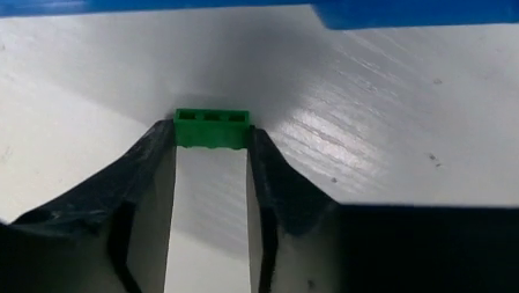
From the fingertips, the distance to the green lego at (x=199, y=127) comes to 6 mm.
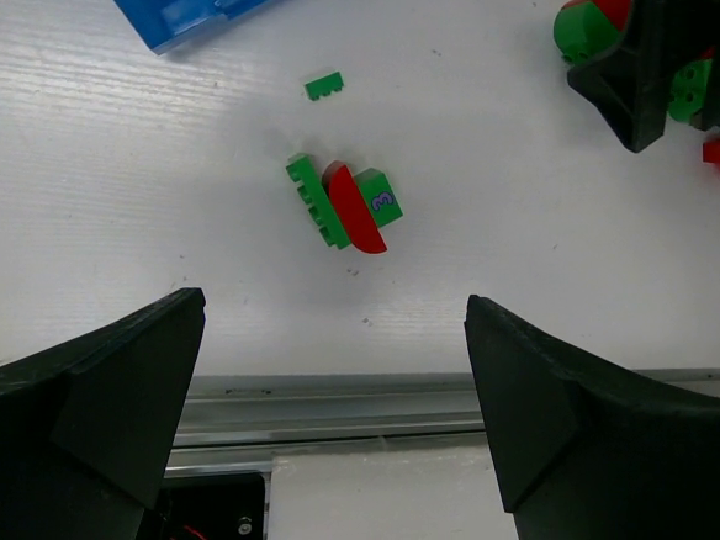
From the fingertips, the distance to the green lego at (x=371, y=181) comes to 169 mm.
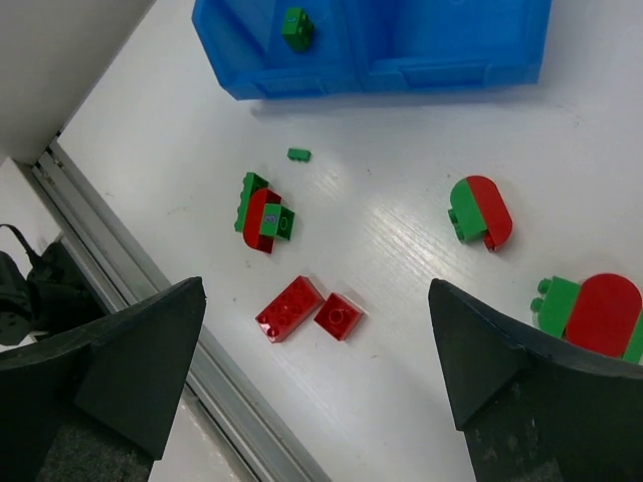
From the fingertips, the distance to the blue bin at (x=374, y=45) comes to 287 mm.
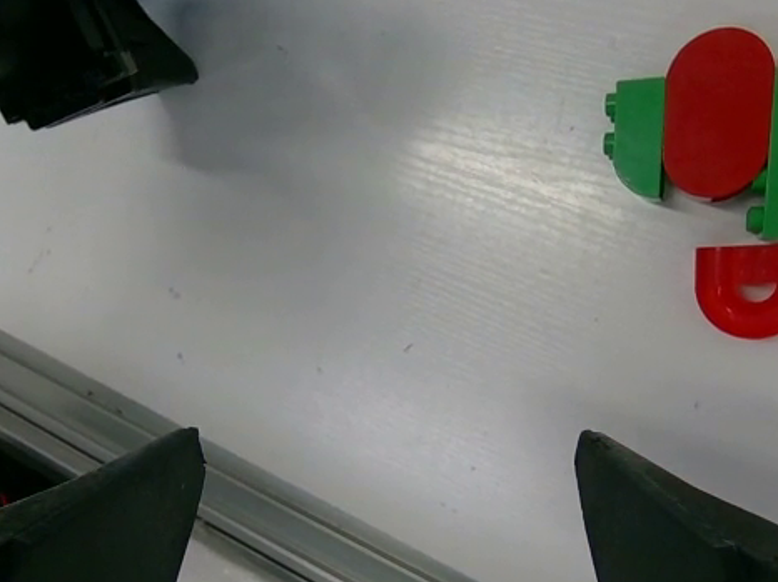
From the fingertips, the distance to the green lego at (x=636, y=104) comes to 194 mm.
